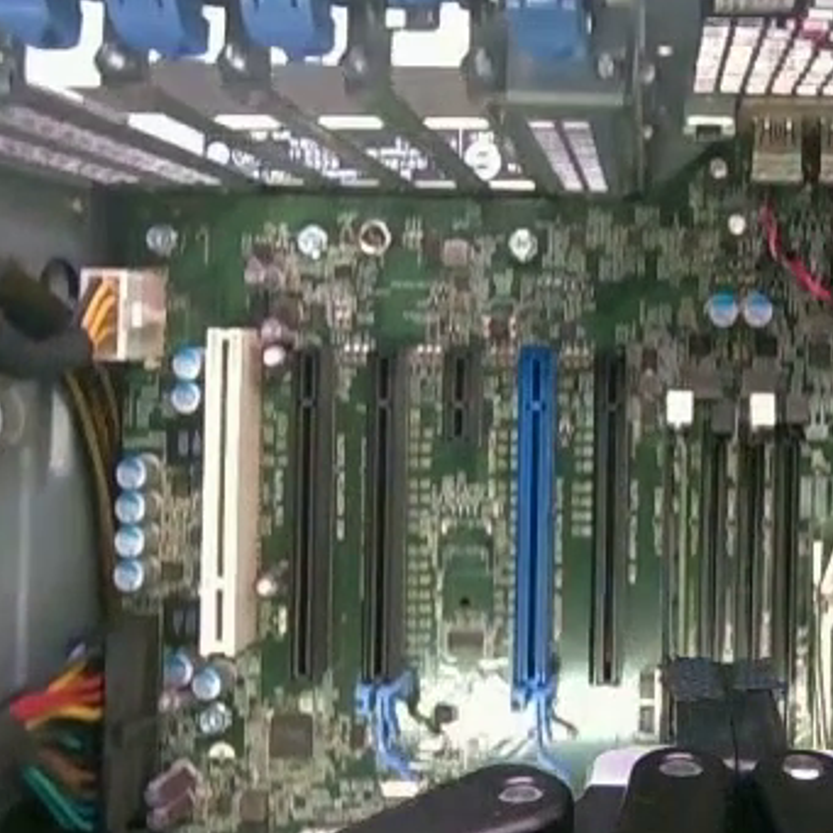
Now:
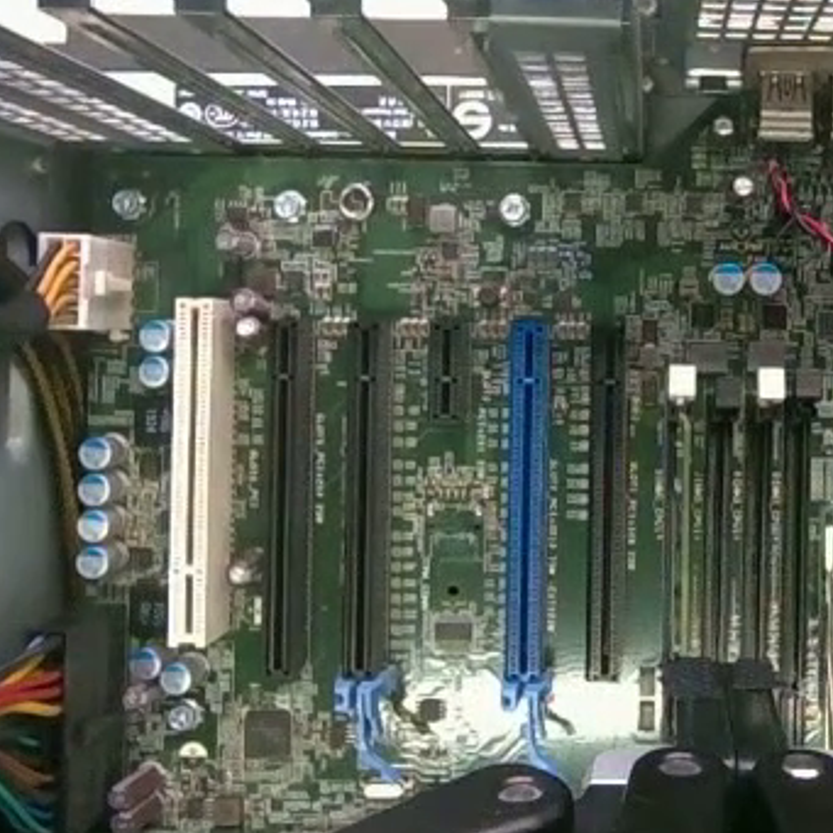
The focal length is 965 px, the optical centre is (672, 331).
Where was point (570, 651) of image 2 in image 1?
[575, 657]
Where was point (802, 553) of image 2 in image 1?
[792, 566]
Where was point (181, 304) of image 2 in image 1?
[213, 334]
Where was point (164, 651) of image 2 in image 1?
[196, 658]
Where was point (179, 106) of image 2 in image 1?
[211, 153]
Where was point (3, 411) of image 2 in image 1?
[47, 436]
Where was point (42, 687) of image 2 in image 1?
[85, 692]
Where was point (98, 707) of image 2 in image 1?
[135, 710]
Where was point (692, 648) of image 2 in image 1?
[689, 655]
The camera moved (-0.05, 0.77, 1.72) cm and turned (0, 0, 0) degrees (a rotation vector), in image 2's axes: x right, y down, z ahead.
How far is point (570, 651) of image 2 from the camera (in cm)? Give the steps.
Same point in image 1: (575, 657)
Lens distortion: small
With the camera's turn undone = (575, 657) rotated by (0, 0, 0) degrees = (575, 657)
Shift in y = 657 − 651 = 6 px, too small to triangulate
Depth ≈ 25.2 cm
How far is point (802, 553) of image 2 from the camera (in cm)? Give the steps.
Same point in image 1: (792, 566)
Lens distortion: small
With the camera's turn undone = (792, 566) rotated by (0, 0, 0) degrees = (792, 566)
Shift in y = 566 − 553 = 13 px
Pixels from centre = 566 − 331 = 235 px
Depth = (focal length × move down − pixels from centre × move ahead) / shift = (965 × 0.77 − 235 × 1.72) / 13 = (743.05 − 404.2) / 13 = 338.85 / 13 = 26.1 cm
